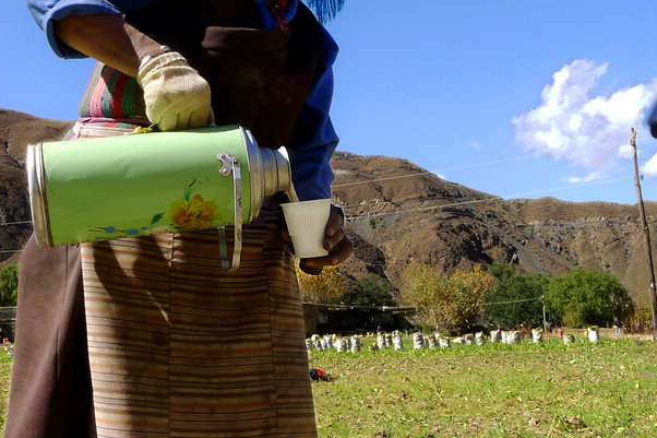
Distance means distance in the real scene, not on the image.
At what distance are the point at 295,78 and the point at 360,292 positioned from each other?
5271 cm

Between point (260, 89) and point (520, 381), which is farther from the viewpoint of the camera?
point (520, 381)

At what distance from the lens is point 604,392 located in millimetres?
8399

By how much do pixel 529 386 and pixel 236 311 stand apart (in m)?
8.37

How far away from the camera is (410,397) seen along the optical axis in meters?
9.23

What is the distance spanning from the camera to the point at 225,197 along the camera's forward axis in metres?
1.55

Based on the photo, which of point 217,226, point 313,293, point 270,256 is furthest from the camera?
point 313,293

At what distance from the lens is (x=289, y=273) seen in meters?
2.06

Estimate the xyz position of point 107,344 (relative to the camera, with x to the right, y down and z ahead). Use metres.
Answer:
(-0.49, 0.27, 1.72)

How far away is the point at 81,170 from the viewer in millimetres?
1463

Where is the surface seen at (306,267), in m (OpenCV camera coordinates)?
(-0.06, 0.13, 2.19)

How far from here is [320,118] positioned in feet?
7.39

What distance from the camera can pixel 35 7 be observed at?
1624mm

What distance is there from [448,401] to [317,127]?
22.6ft

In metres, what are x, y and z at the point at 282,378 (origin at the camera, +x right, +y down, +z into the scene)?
(-0.11, 0.38, 1.92)

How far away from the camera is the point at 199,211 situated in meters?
1.56

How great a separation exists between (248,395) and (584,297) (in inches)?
1653

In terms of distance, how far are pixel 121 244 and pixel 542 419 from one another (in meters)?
5.66

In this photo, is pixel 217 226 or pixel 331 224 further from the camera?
pixel 331 224

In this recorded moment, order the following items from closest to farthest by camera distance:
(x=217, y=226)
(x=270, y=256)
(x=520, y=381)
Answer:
(x=217, y=226) → (x=270, y=256) → (x=520, y=381)

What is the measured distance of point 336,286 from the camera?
162 feet

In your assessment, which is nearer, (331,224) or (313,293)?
(331,224)

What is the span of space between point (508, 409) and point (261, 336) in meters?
6.20
